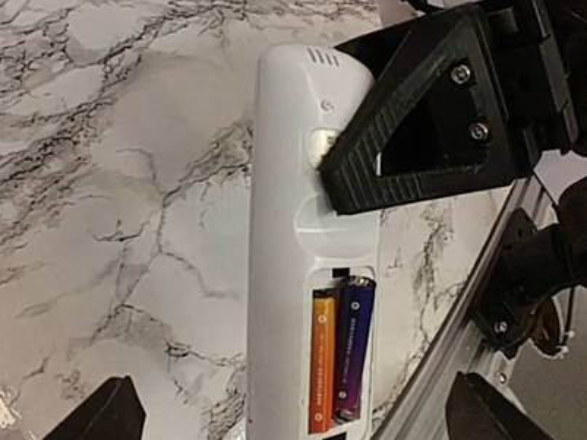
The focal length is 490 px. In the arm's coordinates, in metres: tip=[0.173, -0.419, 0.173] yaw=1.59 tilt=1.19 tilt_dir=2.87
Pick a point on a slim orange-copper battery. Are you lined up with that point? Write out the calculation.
Slim orange-copper battery: at (324, 298)
Where the gripper would land if it went straight down: (101, 436)
Gap right in the image ≈ 0.023 m
Gap up in the image ≈ 0.035 m
Image right, in the arm's axes = (cos(yaw), sin(yaw)) = (cos(1.59), sin(1.59)) = (-0.019, 1.000)
Image up, in the arm's axes = (-sin(yaw), cos(yaw)) = (-1.000, -0.019)
Move = gap right · image right + gap up · image up = 0.023 · (-0.019, 1.000) + 0.035 · (-1.000, -0.019) = (-0.035, 0.022) m
New position = tip + move = (0.173, -0.419) + (-0.035, 0.022) = (0.138, -0.397) m
Distance to move = √((-0.035)² + 0.022²) = 0.041 m
Lined up (within 0.02 m)? 0.041 ≥ 0.02, so no
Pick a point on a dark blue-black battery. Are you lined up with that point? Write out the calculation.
Dark blue-black battery: at (356, 306)
Where the gripper would land if it went straight down: (101, 436)
Gap right in the image ≈ 0.035 m
Gap up in the image ≈ 0.034 m
Image right, in the arm's axes = (cos(yaw), sin(yaw)) = (cos(1.59), sin(1.59)) = (-0.019, 1.000)
Image up, in the arm's axes = (-sin(yaw), cos(yaw)) = (-1.000, -0.019)
Move = gap right · image right + gap up · image up = 0.035 · (-0.019, 1.000) + 0.034 · (-1.000, -0.019) = (-0.035, 0.034) m
New position = tip + move = (0.173, -0.419) + (-0.035, 0.034) = (0.138, -0.385) m
Distance to move = √((-0.035)² + 0.034²) = 0.049 m
Lined up (within 0.02 m)? 0.049 ≥ 0.02, so no
